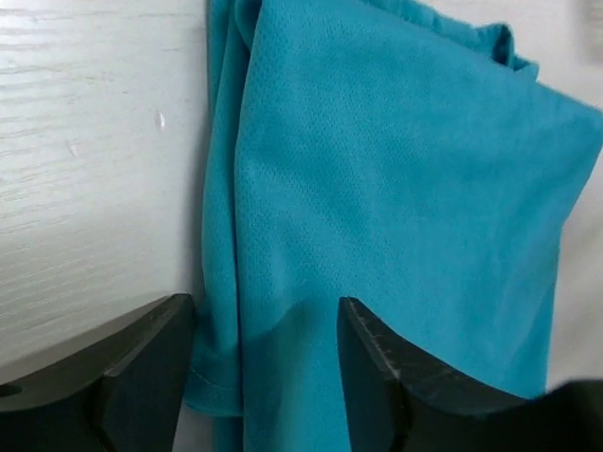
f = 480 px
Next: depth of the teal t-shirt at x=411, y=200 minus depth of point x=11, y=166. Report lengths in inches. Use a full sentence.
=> The difference in camera distance, the teal t-shirt at x=411, y=200 minus point x=11, y=166, is 3.7 inches.
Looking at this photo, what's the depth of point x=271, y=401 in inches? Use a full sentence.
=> From where the picture was taken, point x=271, y=401 is about 6.2 inches away.
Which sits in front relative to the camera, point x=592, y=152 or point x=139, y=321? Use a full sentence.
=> Of point x=592, y=152 and point x=139, y=321, the lower depth value goes to point x=139, y=321.
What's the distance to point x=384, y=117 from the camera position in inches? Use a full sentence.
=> Point x=384, y=117 is at a depth of 7.3 inches.
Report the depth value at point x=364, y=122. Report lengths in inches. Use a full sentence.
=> Point x=364, y=122 appears at a camera distance of 7.0 inches.
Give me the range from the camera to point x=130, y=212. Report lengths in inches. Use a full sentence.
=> The camera sees point x=130, y=212 at a depth of 5.3 inches.
